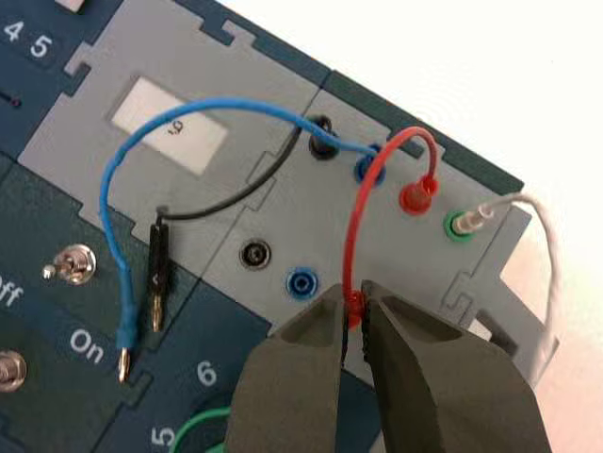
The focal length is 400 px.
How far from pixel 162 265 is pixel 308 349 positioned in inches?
4.16

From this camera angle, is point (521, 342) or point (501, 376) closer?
point (501, 376)

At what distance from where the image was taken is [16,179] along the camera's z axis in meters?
0.187

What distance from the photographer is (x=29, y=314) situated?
0.183 metres

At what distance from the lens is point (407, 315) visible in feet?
0.340

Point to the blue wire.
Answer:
(105, 183)

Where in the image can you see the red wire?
(360, 209)

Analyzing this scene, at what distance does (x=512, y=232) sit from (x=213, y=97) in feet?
0.477

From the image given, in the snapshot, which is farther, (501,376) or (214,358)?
(214,358)

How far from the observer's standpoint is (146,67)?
18.6 cm

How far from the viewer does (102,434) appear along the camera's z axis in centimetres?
17.7

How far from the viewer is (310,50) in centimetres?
26.9

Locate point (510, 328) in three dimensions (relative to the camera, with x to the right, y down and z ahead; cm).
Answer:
(9.0, 4.4, 16.5)

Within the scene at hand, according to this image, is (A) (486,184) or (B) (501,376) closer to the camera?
(B) (501,376)

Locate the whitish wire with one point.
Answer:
(549, 249)

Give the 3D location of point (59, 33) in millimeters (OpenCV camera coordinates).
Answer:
(-110, -88, 191)

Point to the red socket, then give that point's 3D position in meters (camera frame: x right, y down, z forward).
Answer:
(415,197), at (0.046, -0.012, 0.160)

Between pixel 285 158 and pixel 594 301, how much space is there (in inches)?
8.69

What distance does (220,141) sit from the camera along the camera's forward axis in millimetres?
182

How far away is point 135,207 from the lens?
0.182 metres

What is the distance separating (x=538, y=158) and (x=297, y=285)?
19.0cm

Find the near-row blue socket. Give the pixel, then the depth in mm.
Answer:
(301, 281), 174 mm
